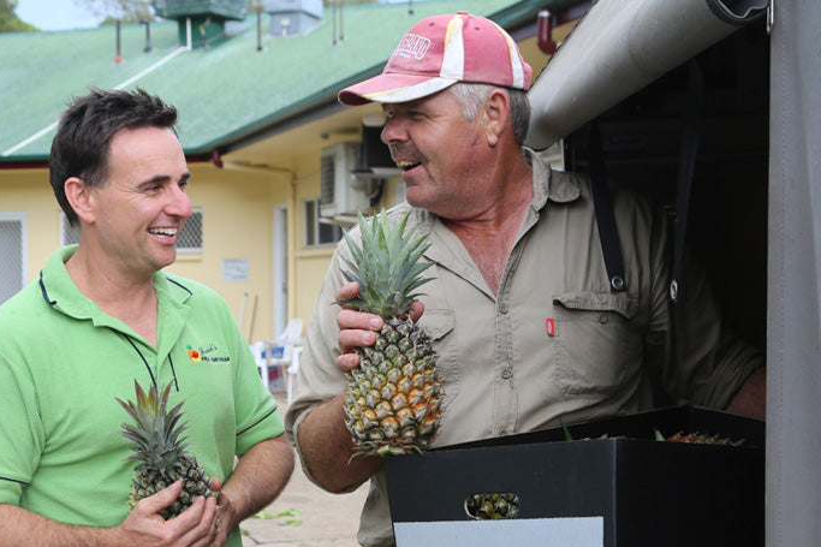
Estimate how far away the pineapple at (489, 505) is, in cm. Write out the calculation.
Opposite edges: (464, 507), (519, 505)
True span ≈ 12.2 cm
Span in pixels = √((519 - 464)² + (507 - 505)²) = 55 px
Focal length ≈ 1000 px
Depth = focal length × true span / span in pixels = 1000 × 12.2 / 55 = 221.8 cm
